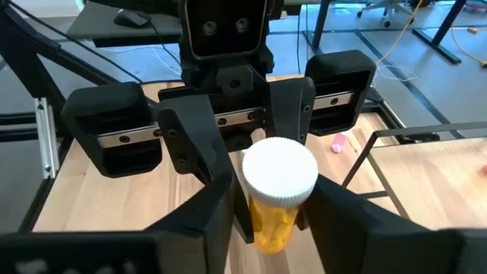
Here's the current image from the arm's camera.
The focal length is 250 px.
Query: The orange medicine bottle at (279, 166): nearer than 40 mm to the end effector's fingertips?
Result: Yes.
